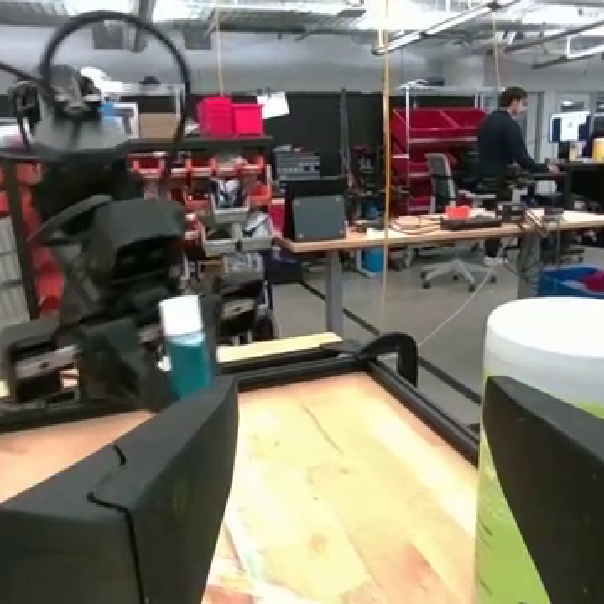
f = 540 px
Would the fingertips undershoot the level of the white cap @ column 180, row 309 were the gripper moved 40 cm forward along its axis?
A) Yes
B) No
B) No
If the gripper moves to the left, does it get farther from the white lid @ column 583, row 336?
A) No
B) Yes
B) Yes
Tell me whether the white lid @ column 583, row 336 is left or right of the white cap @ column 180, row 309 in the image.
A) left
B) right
B) right
